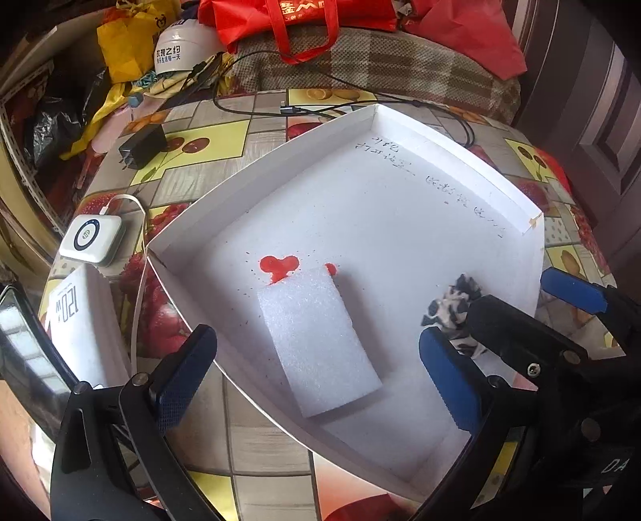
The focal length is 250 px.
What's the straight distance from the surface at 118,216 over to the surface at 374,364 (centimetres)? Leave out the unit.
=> 27.9
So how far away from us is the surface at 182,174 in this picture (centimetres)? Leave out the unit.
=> 24.6
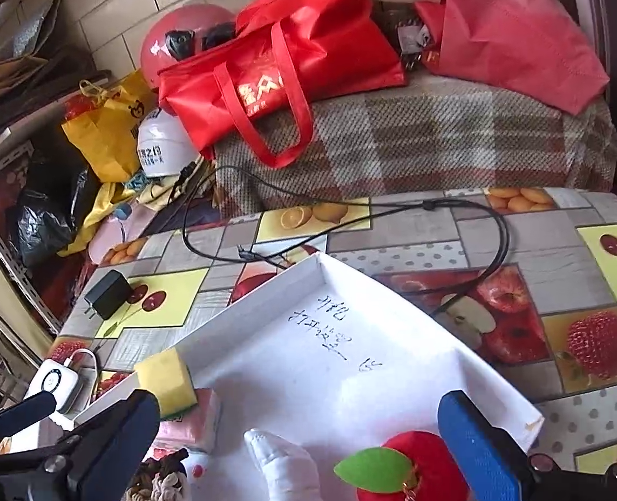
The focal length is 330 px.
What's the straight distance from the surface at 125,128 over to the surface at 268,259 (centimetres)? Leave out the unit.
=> 55.8
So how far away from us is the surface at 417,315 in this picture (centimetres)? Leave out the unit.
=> 23.4
